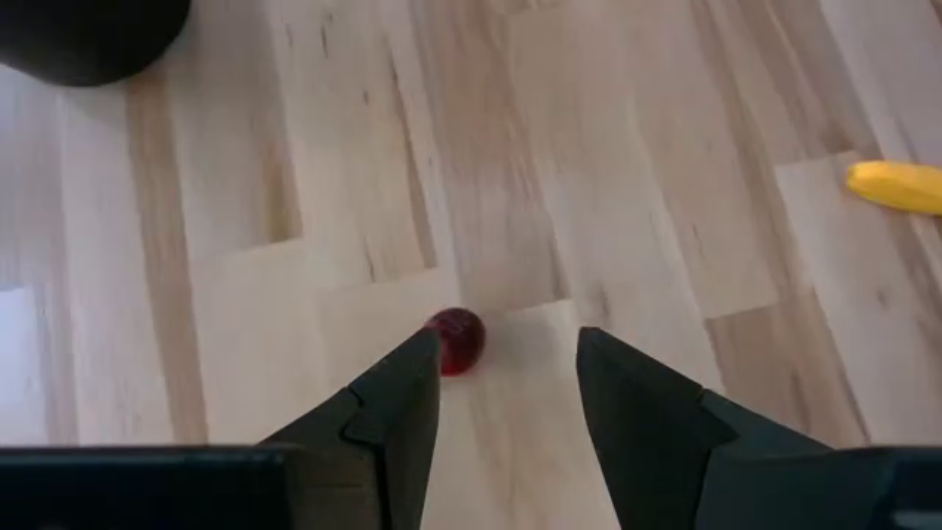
<question>How much approach distance remains between the fingertips and the red cherry near (457, 323)?
A. 0.074 m B. 0.042 m</question>
<answer>B</answer>
<question>Lateral offset, tool tip to the red cherry near (457, 323)?</question>
<answer>left: 0.016 m</answer>
